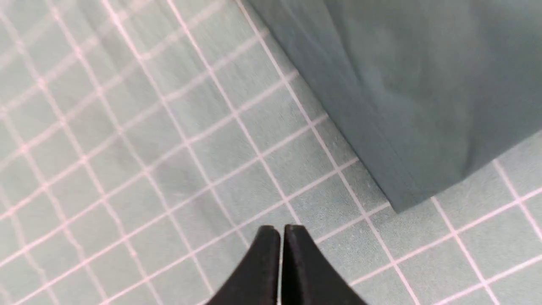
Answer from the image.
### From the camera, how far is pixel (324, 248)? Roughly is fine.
30cm

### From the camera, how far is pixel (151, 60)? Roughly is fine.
32cm

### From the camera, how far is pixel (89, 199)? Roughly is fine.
34cm

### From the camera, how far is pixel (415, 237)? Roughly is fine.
28cm

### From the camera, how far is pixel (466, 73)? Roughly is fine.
27cm

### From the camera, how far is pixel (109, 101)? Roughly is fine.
33cm

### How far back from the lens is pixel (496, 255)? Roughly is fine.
27cm

